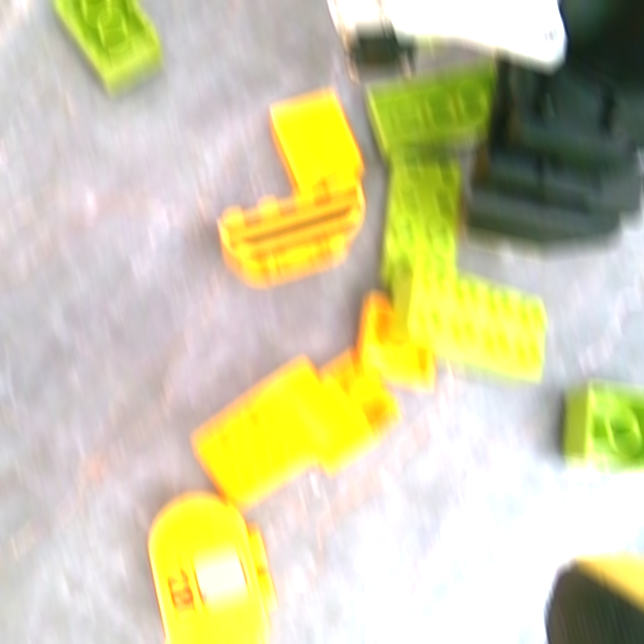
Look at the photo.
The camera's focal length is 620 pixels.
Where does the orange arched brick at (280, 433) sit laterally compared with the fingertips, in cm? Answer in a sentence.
For the fingers to line up with the orange arched brick at (280, 433), the hand should shift 1.2 cm to the right.
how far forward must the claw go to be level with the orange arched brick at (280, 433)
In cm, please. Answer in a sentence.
Depth-wise, along the approach, the orange arched brick at (280, 433) lies in front of the fingers by 13.3 cm.
